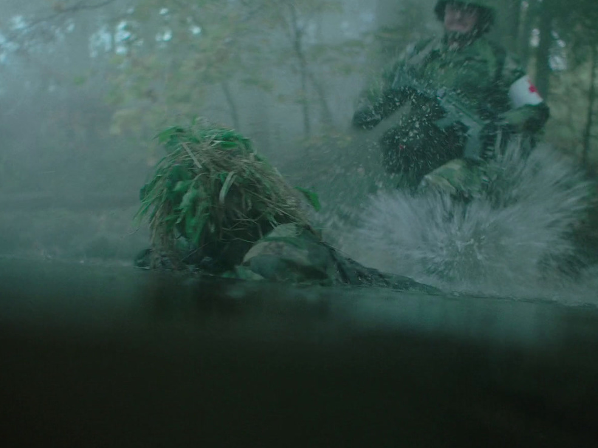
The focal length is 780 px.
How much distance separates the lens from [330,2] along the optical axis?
1110 cm

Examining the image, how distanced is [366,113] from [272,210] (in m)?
2.75

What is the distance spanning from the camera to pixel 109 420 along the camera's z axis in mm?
2113

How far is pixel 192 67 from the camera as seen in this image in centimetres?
1054

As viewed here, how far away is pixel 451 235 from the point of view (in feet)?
23.3

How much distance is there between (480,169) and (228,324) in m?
4.47

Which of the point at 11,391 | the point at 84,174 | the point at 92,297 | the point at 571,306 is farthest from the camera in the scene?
the point at 84,174

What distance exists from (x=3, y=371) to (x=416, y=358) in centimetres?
159

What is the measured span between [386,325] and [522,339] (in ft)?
2.36

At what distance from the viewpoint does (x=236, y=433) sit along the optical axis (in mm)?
2060

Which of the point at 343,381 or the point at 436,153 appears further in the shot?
the point at 436,153

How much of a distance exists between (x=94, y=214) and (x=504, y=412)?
30.7ft

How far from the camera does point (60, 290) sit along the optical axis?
5.22 metres

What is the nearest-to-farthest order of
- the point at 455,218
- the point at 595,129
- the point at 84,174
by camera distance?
the point at 455,218 → the point at 595,129 → the point at 84,174

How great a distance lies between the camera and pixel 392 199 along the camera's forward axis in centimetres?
813

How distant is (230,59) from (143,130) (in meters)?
1.60

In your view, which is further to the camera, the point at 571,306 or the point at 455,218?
the point at 455,218

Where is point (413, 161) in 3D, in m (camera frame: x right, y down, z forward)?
(1.26, -0.68, 8.53)

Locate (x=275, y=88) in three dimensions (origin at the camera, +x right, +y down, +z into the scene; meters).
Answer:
(-0.33, -1.90, 11.07)

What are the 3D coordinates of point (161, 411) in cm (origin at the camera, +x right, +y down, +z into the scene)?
(-39, 53, 222)

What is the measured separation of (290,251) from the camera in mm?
6613

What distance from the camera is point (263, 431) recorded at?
2.09 metres

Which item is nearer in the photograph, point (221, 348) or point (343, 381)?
point (343, 381)
